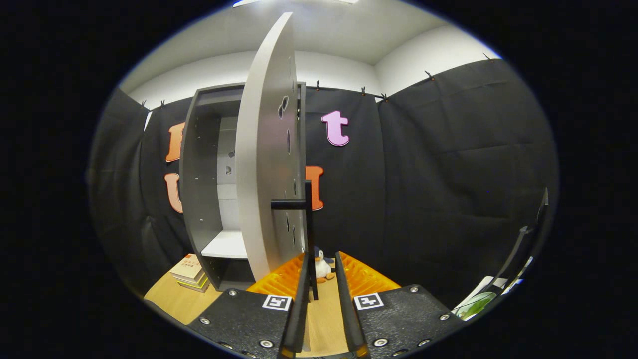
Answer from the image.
Q1. Which is the more distant of the surface at <220, 178> and the surface at <341, 202>?
1. the surface at <341, 202>
2. the surface at <220, 178>
A1. 1

Q2. Which is the more distant of the surface at <419, 219> and the surface at <393, 197>?
1. the surface at <419, 219>
2. the surface at <393, 197>
A2. 2

Q3. Which is the more distant of the surface at <413, 171> and the surface at <430, 168>?
1. the surface at <413, 171>
2. the surface at <430, 168>
A3. 1

Q4. How far is the surface at <353, 273> from where the picture was taken?
1. 206 mm
2. 418 mm
3. 102 mm
A4. 3

Q5. Between the surface at <413, 171> and the surface at <341, 202>, how far is it?
1. 975 mm
2. 529 mm
A5. 2

